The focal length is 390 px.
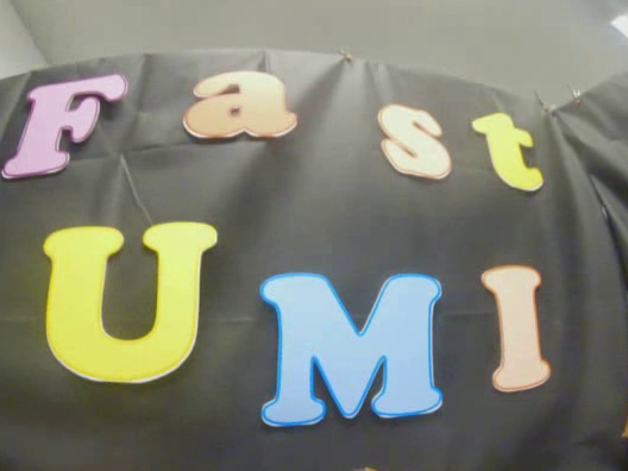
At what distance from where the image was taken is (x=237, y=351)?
628mm

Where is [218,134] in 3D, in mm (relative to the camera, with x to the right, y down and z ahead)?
(-203, -263, 812)

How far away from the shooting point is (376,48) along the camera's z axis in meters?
2.24

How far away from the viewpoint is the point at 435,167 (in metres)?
0.87

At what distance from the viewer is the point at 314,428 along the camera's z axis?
0.60 meters

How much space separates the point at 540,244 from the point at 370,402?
622 mm

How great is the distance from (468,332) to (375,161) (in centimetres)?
46.1

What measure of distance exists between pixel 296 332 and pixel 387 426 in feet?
0.90

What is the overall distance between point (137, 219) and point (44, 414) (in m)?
0.48

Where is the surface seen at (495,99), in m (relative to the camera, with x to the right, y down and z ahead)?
(0.579, -0.514, 1.043)

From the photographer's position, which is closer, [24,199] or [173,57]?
[24,199]

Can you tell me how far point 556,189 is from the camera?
93.7 centimetres

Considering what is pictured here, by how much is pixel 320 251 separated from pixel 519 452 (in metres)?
0.69

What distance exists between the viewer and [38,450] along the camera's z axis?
18.25 inches

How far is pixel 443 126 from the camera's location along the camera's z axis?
93.6 cm

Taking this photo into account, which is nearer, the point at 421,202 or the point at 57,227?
the point at 57,227

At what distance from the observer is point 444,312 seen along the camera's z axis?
733 mm

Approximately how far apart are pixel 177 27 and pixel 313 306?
2.38m

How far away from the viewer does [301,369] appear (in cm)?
63.8

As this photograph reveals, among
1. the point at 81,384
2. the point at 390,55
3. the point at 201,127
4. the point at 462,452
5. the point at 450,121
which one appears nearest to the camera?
the point at 81,384

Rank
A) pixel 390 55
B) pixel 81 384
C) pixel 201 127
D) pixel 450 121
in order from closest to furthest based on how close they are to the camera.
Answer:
1. pixel 81 384
2. pixel 201 127
3. pixel 450 121
4. pixel 390 55

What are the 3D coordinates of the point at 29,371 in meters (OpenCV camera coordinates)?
(-0.530, 0.265, 0.520)
